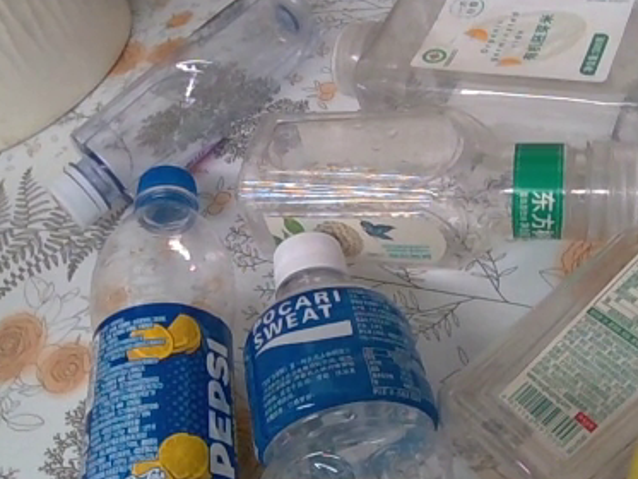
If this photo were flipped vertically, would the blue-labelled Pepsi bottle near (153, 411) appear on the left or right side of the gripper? Left.
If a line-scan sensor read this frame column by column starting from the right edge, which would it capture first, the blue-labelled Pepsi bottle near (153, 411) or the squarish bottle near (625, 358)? The squarish bottle.
